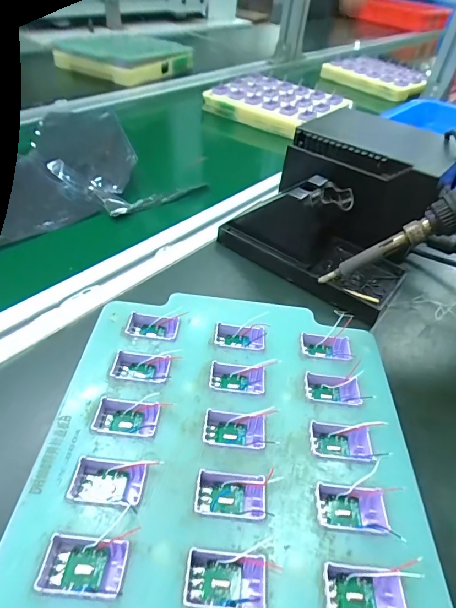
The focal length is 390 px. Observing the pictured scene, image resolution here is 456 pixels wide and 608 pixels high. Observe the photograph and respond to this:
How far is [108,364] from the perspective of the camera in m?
0.222

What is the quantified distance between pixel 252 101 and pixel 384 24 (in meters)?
1.178

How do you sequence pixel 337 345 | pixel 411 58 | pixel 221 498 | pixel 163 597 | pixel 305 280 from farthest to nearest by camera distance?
pixel 411 58 > pixel 305 280 > pixel 337 345 > pixel 221 498 > pixel 163 597

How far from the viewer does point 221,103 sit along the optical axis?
2.067ft

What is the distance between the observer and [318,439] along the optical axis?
208mm

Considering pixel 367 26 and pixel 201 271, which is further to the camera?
pixel 367 26

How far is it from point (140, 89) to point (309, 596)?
74.0 centimetres

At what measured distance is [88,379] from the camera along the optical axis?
0.702 ft

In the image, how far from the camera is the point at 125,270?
33.3 centimetres

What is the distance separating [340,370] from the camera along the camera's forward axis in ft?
0.760

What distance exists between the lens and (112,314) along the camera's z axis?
9.78 inches

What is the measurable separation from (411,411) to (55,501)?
0.216 meters

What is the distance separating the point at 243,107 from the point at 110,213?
1.137 ft

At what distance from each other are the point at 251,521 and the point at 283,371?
0.085m

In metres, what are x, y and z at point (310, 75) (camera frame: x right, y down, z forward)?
(0.218, -0.606, 1.025)

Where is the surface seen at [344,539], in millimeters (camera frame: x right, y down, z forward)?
(50, 101, 166)

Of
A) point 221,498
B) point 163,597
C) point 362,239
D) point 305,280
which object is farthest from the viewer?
point 362,239

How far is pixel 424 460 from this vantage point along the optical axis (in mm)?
230

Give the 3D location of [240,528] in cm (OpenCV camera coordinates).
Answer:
(0.5, 9.6, 16.5)

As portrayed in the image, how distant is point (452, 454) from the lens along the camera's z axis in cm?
23.6

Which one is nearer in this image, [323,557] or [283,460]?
[323,557]

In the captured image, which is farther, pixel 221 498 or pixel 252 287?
pixel 252 287

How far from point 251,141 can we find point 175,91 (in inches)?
7.26
